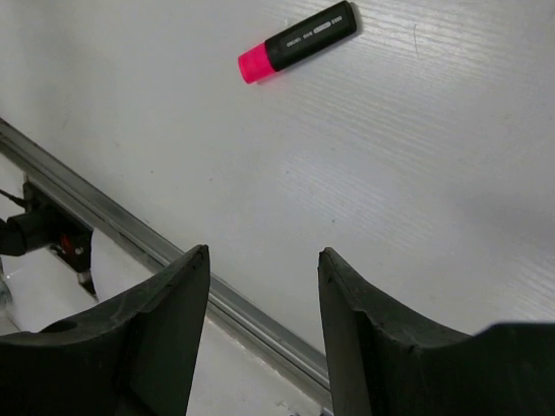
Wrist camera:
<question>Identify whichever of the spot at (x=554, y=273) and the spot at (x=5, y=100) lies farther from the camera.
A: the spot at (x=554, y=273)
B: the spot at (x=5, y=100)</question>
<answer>B: the spot at (x=5, y=100)</answer>
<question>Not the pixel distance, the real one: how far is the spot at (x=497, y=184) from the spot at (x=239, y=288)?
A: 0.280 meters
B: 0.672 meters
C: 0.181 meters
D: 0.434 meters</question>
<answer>A: 0.280 meters</answer>
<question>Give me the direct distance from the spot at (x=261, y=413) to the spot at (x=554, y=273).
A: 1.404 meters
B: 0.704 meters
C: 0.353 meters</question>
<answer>C: 0.353 meters</answer>
